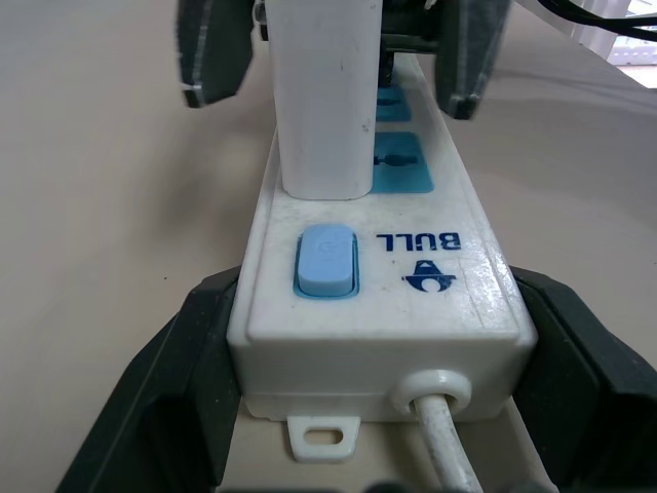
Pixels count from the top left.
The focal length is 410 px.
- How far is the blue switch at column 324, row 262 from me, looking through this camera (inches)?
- about 3.1in
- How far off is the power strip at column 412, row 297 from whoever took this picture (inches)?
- about 3.0in
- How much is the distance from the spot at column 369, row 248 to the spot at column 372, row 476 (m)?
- about 0.045m
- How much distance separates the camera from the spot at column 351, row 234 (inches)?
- about 3.3in
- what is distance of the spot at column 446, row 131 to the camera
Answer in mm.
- about 116mm
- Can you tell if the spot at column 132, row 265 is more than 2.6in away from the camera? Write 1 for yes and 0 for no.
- 1
